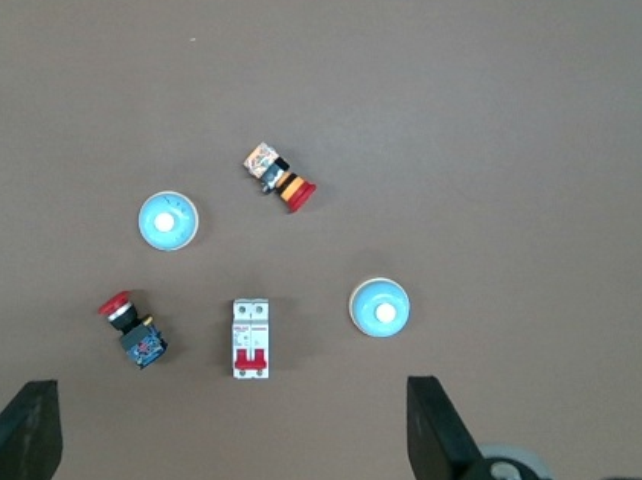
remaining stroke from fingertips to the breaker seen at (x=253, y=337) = 40.3 centimeters.
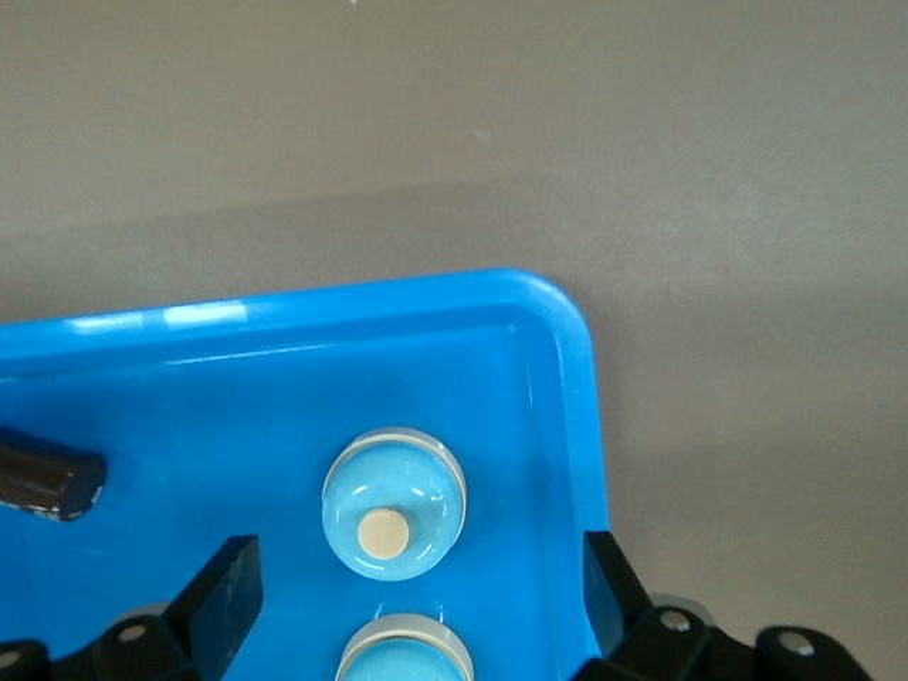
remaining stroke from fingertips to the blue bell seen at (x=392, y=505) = 5.3 centimeters.
